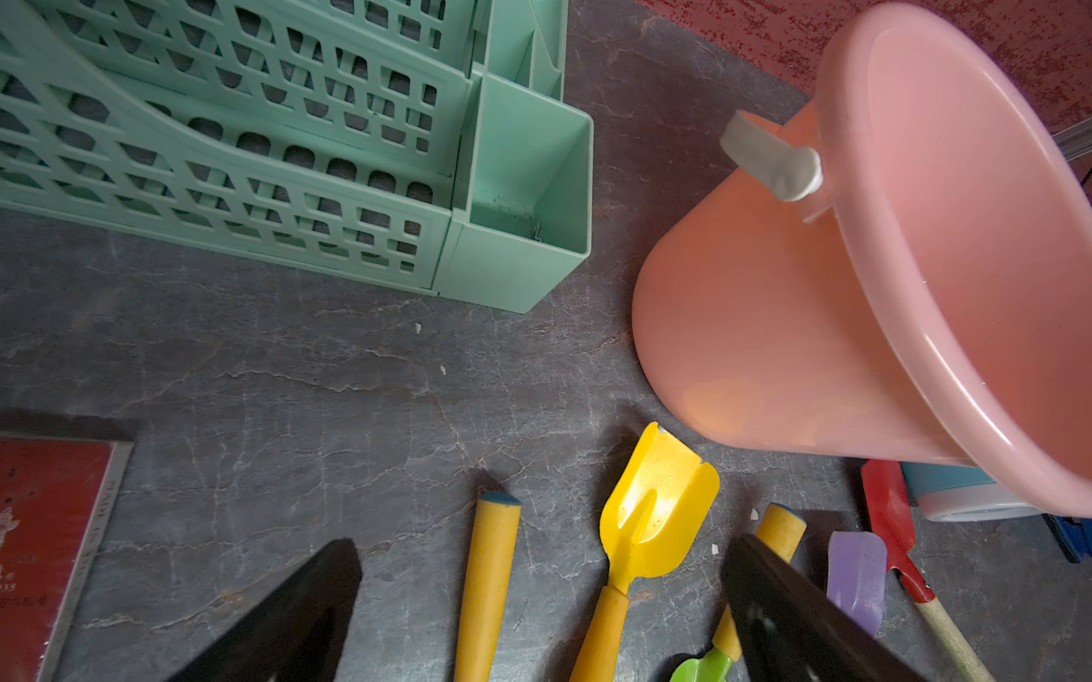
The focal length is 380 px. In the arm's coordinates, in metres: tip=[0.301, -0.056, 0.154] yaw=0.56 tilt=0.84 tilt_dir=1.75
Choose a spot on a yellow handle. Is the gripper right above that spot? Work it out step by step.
Yellow handle: at (498, 507)
Spot straight below the gripper: (446, 502)
Error right in the picture: about 0.025 m
Error up in the picture: about -0.002 m
Picture right, in the arm's axes = (cos(yaw), sin(yaw)) = (cos(0.56), sin(0.56)) = (0.847, 0.531)
Picture up, in the arm's axes = (-sin(yaw), cos(yaw)) = (-0.531, 0.847)
Move = error right * picture right + error up * picture up = 0.025 * (0.847, 0.531) + (-0.002) * (-0.531, 0.847) = (0.022, 0.012) m
Target = tip + move = (0.301, -0.056) + (0.022, 0.012) = (0.323, -0.044) m
Length of the move = sqrt(0.022^2 + 0.012^2) = 0.025 m
Lined up (within 0.02 m)? 0.025 >= 0.02, so no
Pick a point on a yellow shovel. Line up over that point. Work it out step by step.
Yellow shovel: at (665, 491)
Spot straight below the gripper: (446, 502)
Error right in the picture: about 0.150 m
Error up in the picture: about 0.002 m
Picture right, in the arm's axes = (cos(yaw), sin(yaw)) = (cos(0.56), sin(0.56)) = (0.847, 0.531)
Picture up, in the arm's axes = (-sin(yaw), cos(yaw)) = (-0.531, 0.847)
Move = error right * picture right + error up * picture up = 0.150 * (0.847, 0.531) + 0.002 * (-0.531, 0.847) = (0.126, 0.081) m
Target = tip + move = (0.301, -0.056) + (0.126, 0.081) = (0.427, 0.025) m
Length of the move = sqrt(0.126^2 + 0.081^2) = 0.150 m
Lined up before moving (within 0.02 m)? 0.150 >= 0.02, so no
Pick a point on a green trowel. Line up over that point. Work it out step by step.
Green trowel: at (782, 527)
Spot straight below the gripper: (446, 502)
Error right in the picture: about 0.231 m
Error up in the picture: about -0.022 m
Picture right, in the arm's axes = (cos(yaw), sin(yaw)) = (cos(0.56), sin(0.56)) = (0.847, 0.531)
Picture up, in the arm's axes = (-sin(yaw), cos(yaw)) = (-0.531, 0.847)
Move = error right * picture right + error up * picture up = 0.231 * (0.847, 0.531) + (-0.022) * (-0.531, 0.847) = (0.207, 0.104) m
Target = tip + move = (0.301, -0.056) + (0.207, 0.104) = (0.508, 0.048) m
Length of the move = sqrt(0.207^2 + 0.104^2) = 0.232 m
Lined up before moving (within 0.02 m)? 0.232 >= 0.02, so no
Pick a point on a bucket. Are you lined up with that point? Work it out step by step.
Bucket: at (885, 330)
Spot straight below the gripper: (446, 502)
Error right in the picture: about 0.107 m
Error up in the picture: about 0.058 m
Picture right, in the arm's axes = (cos(yaw), sin(yaw)) = (cos(0.56), sin(0.56)) = (0.847, 0.531)
Picture up, in the arm's axes = (-sin(yaw), cos(yaw)) = (-0.531, 0.847)
Move = error right * picture right + error up * picture up = 0.107 * (0.847, 0.531) + 0.058 * (-0.531, 0.847) = (0.060, 0.106) m
Target = tip + move = (0.301, -0.056) + (0.060, 0.106) = (0.361, 0.050) m
Length of the move = sqrt(0.060^2 + 0.106^2) = 0.122 m
Lined up (within 0.02 m)? 0.122 >= 0.02, so no
